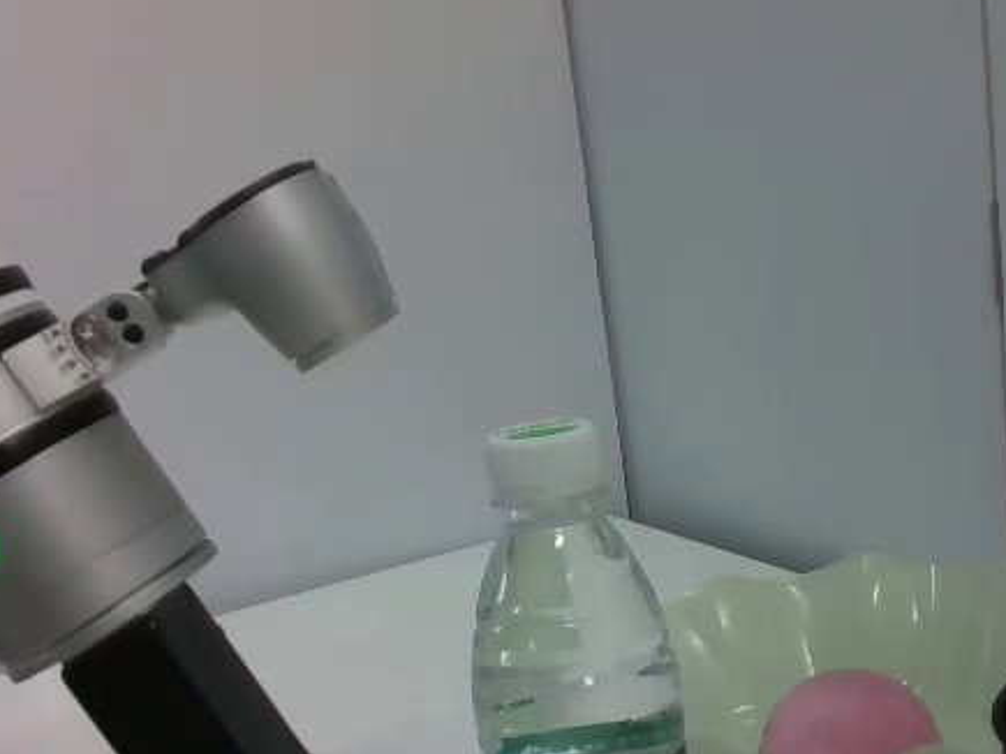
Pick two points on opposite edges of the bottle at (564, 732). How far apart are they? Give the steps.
True span ≈ 5.7 cm
Edges: (482, 744), (681, 716)
Span in pixels = √((681 - 482)² + (744 - 716)²) = 201 px
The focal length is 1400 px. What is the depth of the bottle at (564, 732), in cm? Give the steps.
Depth = focal length · true span / span in pixels = 1400 · 5.7 / 201 = 39.7 cm
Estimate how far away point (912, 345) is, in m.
0.702
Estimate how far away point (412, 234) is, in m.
0.905
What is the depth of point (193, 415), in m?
0.859
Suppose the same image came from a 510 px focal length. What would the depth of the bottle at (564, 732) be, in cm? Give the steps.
Depth = focal length · true span / span in pixels = 510 · 5.7 / 201 = 14.5 cm
